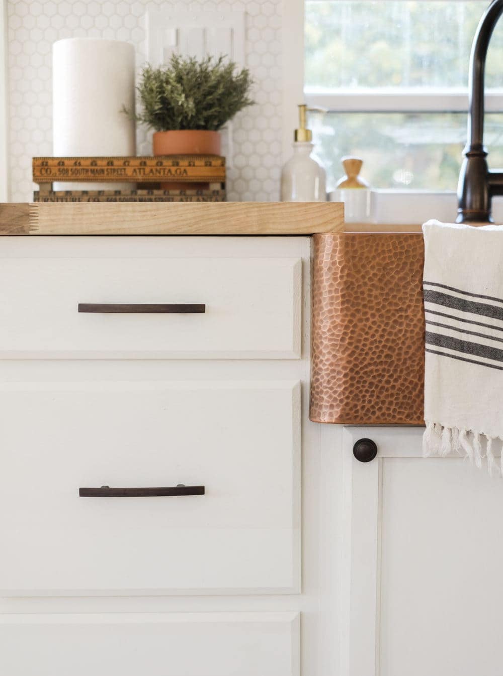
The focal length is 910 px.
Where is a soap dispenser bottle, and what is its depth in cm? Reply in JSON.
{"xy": [303, 168], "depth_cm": 155.0}
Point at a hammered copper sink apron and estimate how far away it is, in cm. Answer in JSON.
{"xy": [367, 328], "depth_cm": 119.4}
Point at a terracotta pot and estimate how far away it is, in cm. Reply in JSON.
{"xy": [186, 148], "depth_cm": 146.7}
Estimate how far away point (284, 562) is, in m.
1.243
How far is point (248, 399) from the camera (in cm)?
123.0
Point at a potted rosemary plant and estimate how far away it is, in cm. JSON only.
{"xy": [191, 103], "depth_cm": 145.9}
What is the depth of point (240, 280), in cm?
122.3
